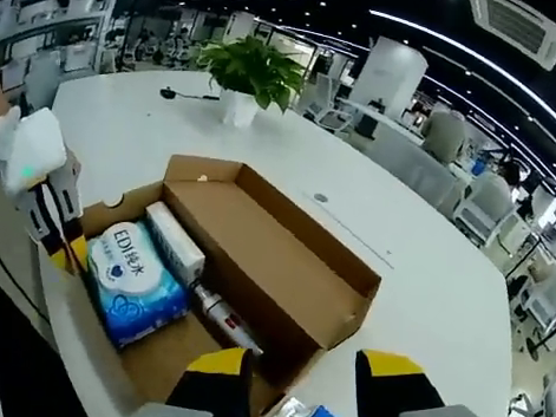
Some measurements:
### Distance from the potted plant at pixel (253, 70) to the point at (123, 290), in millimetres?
715 millimeters or so.

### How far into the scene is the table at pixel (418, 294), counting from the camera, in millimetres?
I'd say 443 millimeters.

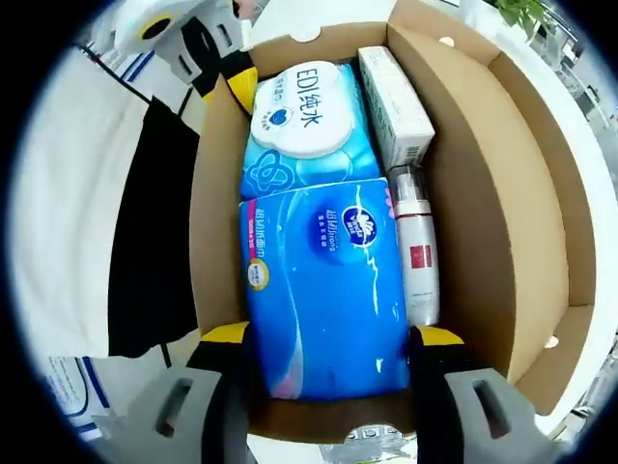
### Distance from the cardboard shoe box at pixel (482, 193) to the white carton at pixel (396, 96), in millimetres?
87 millimeters or so.

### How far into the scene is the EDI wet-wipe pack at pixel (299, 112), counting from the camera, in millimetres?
I'd say 123 millimeters.

